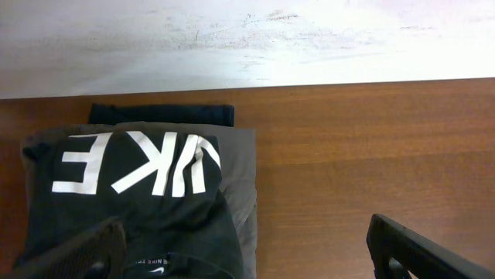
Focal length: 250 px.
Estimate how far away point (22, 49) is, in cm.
32.9
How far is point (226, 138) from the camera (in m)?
0.363
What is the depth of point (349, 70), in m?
0.443
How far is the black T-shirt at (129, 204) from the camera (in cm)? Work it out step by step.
Actual size ~ 21.3 cm
Edges: (32, 204), (226, 204)
Size in the image = 226 - 32 = 194 px
Depth = focal length * actual size / size in the image = 250 * 21.3 / 194 = 27.4 cm
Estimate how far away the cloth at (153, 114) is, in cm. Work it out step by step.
Actual size ~ 24.7 cm
Edges: (90, 114), (233, 115)
Size in the image = sqrt((233 - 90)**2 + (115 - 114)**2) = 143 px
Depth = focal length * actual size / size in the image = 250 * 24.7 / 143 = 43.2 cm
